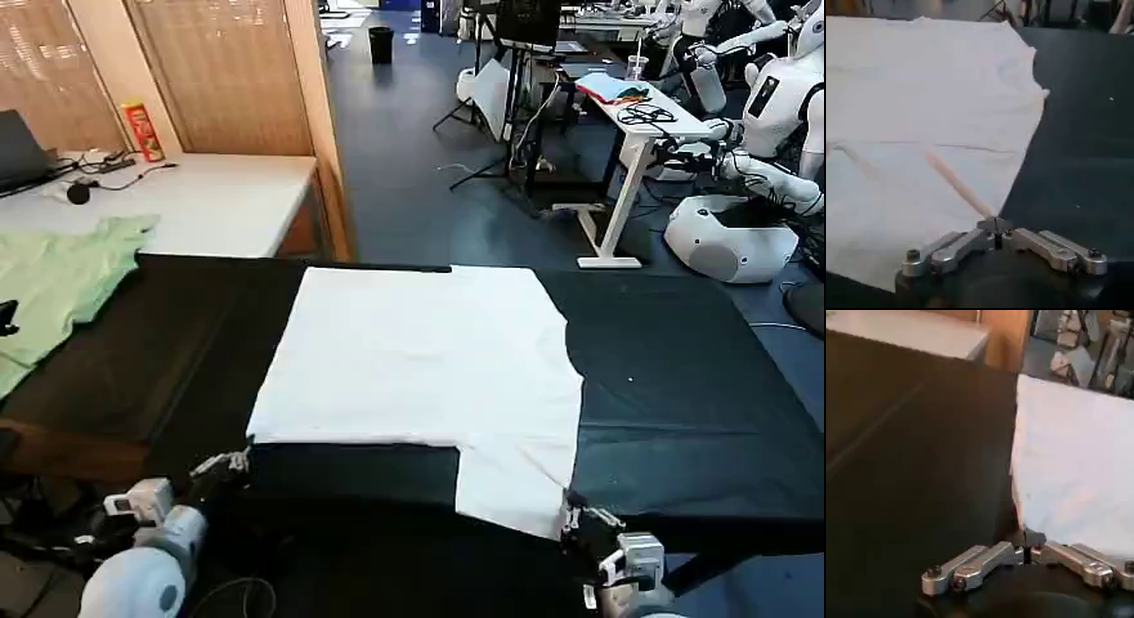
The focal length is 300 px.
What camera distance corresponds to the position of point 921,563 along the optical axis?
8.43 inches

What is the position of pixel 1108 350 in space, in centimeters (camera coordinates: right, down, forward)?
(148.9, -131.0, 330.6)

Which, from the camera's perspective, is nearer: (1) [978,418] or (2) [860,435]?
(2) [860,435]

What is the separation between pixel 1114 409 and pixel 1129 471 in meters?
0.226

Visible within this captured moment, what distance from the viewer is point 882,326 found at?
2.701 ft

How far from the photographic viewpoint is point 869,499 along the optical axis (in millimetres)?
259

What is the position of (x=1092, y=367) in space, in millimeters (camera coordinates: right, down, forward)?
(1308, -1117, 3345)

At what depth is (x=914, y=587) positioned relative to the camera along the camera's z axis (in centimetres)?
19.8

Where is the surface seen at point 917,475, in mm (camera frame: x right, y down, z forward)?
(-59, 11, 297)

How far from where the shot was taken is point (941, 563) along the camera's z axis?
21.6 cm

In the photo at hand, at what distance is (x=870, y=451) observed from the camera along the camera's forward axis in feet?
1.042

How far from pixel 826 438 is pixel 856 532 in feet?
0.464

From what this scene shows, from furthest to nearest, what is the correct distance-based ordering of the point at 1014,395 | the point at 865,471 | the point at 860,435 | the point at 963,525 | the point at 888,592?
the point at 1014,395 → the point at 860,435 → the point at 865,471 → the point at 963,525 → the point at 888,592

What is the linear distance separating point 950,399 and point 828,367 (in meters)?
0.206

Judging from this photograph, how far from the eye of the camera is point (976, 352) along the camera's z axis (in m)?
0.809

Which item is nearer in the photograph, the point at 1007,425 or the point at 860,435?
the point at 860,435

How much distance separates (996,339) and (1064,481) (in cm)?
102.0

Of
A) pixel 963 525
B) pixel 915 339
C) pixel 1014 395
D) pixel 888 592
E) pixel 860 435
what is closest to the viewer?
pixel 888 592

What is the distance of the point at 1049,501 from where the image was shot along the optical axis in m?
0.279

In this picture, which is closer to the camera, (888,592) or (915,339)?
(888,592)

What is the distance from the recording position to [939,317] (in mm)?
1103

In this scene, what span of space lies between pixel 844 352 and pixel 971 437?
0.353 m

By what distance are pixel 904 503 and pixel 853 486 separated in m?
0.048
